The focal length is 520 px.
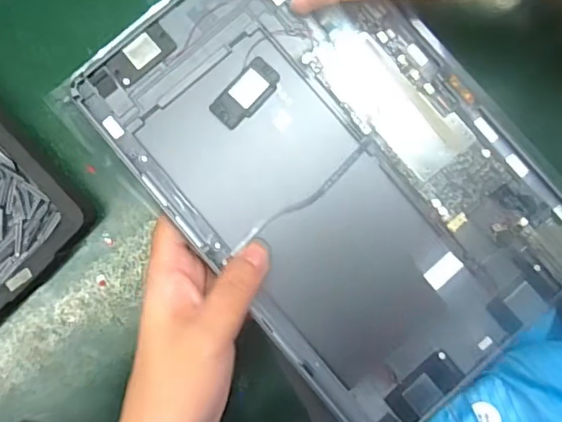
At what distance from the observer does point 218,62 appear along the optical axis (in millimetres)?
281

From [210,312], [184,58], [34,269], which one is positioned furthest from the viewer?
[34,269]

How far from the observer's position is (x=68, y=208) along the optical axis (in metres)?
0.307

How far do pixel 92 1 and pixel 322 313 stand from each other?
0.239m

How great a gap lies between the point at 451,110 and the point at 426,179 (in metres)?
0.040

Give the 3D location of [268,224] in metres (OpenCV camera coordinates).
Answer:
(-0.007, 0.006, 0.283)

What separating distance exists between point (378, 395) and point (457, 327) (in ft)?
0.179

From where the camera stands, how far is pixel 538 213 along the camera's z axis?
0.287 meters

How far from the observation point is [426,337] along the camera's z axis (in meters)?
0.288

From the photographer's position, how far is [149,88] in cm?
27.9

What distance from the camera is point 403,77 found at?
0.283m

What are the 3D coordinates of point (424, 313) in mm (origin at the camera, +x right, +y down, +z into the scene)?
(76, 53, 289)

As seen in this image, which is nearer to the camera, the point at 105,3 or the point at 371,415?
the point at 371,415

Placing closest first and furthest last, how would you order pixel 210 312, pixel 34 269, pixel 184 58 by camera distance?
pixel 210 312
pixel 184 58
pixel 34 269

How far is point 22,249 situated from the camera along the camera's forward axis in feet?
1.029

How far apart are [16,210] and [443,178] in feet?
0.821

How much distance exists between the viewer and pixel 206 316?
0.250 m

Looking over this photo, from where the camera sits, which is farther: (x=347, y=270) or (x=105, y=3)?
(x=105, y=3)

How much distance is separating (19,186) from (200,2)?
0.508 ft

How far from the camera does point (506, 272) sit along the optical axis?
287 mm

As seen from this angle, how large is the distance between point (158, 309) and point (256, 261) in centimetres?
5.4

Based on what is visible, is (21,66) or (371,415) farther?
(21,66)

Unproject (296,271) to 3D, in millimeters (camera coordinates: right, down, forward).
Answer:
(8, 31, 286)
